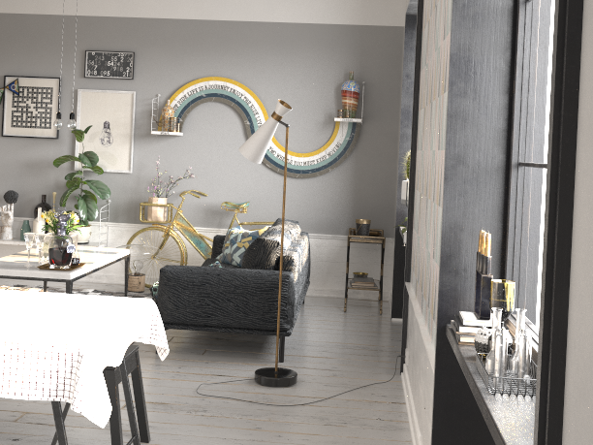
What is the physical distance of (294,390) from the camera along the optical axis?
5.10 meters

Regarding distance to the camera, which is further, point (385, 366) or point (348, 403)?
point (385, 366)

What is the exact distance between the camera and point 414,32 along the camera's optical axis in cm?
712

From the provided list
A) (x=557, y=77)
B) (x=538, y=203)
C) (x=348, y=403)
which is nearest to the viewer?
(x=557, y=77)

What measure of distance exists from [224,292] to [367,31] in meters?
3.56

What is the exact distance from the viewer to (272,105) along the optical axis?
27.1 ft

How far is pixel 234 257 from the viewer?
7113 mm

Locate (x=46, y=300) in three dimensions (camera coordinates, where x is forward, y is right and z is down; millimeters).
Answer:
(3330, -967, 297)

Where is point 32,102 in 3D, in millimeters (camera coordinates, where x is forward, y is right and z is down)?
(8411, -2622, -1192)

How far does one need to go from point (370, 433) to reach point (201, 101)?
464 centimetres

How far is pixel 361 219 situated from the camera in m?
7.72

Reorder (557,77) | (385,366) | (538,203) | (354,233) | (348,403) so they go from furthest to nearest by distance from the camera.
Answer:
(354,233) > (385,366) > (348,403) > (538,203) > (557,77)

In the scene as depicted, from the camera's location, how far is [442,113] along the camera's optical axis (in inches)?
147

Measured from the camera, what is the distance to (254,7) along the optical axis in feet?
26.8

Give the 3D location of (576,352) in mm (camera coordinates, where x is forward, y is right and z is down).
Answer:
(1331, 425, 196)

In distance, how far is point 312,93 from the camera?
8210 millimetres

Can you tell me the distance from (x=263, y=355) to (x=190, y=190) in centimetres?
283

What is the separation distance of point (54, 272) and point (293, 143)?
3.16 m

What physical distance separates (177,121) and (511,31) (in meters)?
5.40

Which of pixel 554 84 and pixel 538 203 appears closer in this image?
pixel 554 84

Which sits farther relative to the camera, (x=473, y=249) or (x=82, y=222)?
(x=82, y=222)

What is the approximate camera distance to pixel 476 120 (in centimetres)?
313

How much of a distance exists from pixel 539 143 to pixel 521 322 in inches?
35.2
